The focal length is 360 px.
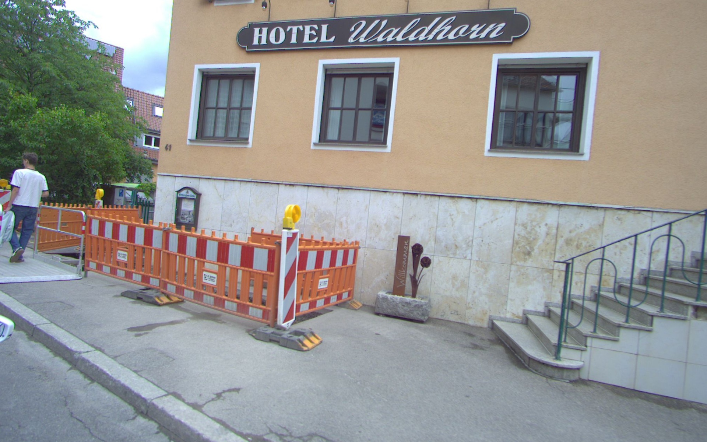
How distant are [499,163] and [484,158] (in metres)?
0.25

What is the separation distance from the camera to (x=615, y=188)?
550cm

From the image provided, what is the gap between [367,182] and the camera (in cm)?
652

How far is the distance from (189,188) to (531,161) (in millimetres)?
6396

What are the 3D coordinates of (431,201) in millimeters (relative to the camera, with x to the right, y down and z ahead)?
(1305, -484, 6221)

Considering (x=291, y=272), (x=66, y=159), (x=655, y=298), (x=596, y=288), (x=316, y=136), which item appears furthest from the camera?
(x=66, y=159)

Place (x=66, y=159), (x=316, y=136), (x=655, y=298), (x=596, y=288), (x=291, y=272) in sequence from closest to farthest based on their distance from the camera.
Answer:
(x=291, y=272) → (x=655, y=298) → (x=596, y=288) → (x=316, y=136) → (x=66, y=159)

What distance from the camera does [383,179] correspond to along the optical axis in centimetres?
643

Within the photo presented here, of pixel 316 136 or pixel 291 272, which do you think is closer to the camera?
pixel 291 272

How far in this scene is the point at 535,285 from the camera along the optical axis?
5.78 meters

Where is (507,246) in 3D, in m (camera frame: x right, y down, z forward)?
(2.48, 0.25, 5.92)

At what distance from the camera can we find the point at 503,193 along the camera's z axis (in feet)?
19.3

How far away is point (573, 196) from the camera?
5.64 meters

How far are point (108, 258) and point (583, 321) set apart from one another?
32.5 ft

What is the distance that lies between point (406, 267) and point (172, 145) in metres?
5.44

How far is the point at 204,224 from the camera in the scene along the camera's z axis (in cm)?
744

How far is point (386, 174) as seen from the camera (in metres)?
6.41

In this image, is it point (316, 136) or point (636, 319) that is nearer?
point (636, 319)

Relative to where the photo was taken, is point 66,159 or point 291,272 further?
point 66,159

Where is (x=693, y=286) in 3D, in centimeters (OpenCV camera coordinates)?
(402, 63, 432)

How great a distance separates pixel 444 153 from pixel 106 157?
13.2 m

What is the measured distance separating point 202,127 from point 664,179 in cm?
819

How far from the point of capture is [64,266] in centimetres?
641
